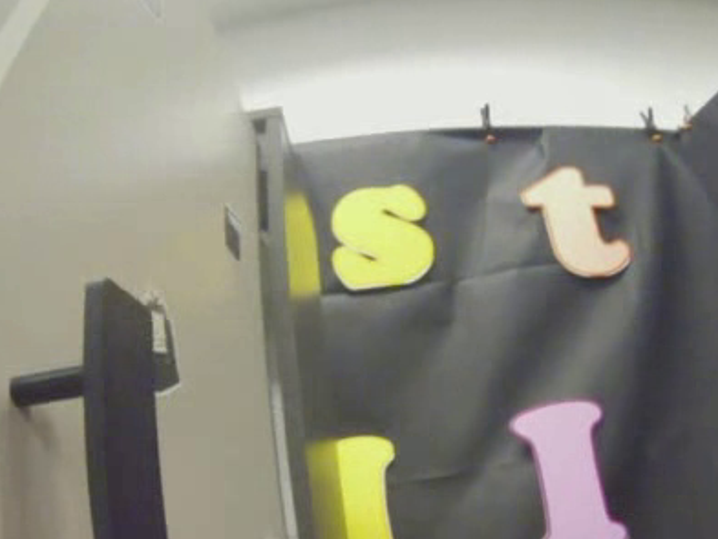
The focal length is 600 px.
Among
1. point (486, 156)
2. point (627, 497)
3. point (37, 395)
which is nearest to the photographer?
point (37, 395)

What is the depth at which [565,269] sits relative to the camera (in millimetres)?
1123

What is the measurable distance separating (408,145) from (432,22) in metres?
0.628

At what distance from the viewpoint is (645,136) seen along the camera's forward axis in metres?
1.294

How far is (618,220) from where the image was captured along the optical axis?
1.184m

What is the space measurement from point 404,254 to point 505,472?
0.520 meters

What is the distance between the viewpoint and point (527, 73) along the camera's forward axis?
4.796ft

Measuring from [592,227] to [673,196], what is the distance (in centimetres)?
23.9

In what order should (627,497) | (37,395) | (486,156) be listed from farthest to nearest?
(486,156) → (627,497) → (37,395)

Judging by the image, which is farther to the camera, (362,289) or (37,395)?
(362,289)

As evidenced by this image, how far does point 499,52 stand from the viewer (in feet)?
5.003

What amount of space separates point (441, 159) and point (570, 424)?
70.9cm

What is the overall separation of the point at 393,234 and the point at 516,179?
306 millimetres

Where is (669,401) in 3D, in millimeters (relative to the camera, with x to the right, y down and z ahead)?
(585, 250, 982)

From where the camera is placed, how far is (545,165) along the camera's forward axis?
126.9cm

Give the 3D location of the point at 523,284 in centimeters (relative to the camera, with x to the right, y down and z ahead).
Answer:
(31.2, 2.3, 111.1)

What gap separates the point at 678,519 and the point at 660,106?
3.749 ft

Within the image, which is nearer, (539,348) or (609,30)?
(539,348)

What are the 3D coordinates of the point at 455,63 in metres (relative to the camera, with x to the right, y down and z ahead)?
(0.240, -0.654, 1.517)

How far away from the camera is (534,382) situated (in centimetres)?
102.2

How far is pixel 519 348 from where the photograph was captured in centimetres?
105.0

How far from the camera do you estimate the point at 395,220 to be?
1.238 m
